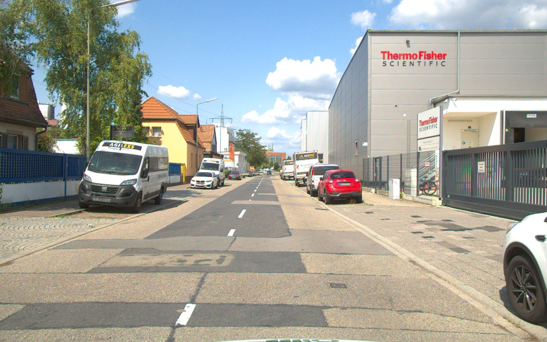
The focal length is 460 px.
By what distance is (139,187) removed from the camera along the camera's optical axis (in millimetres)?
16309

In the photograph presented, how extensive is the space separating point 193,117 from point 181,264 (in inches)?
1830

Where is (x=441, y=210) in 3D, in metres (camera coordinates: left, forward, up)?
(-5.77, 16.23, -1.43)

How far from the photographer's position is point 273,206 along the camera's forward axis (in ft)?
62.7

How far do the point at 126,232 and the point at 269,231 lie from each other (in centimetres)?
348

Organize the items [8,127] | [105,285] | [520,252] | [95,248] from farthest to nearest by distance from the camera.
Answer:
1. [8,127]
2. [95,248]
3. [105,285]
4. [520,252]

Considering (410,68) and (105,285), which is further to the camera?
(410,68)

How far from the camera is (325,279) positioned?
20.9 ft

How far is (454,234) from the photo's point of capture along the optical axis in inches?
417

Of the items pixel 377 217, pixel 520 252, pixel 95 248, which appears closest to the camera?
pixel 520 252

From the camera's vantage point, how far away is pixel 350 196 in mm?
22339

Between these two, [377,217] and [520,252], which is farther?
[377,217]

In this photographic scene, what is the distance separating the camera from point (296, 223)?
13.1 metres

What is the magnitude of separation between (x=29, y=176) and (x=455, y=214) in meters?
14.8

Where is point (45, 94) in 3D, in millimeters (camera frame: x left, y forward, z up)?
(11040, 21812, 3323)

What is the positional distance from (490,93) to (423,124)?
11.4 metres

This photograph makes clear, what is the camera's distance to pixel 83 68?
22.4m

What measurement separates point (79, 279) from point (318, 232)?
6456mm

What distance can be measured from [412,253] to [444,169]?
34.7 ft

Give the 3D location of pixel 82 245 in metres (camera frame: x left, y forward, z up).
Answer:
(3.92, 9.21, -1.48)

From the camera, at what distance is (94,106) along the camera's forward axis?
71.9ft

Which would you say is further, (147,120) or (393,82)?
(147,120)

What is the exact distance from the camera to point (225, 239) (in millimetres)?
9836
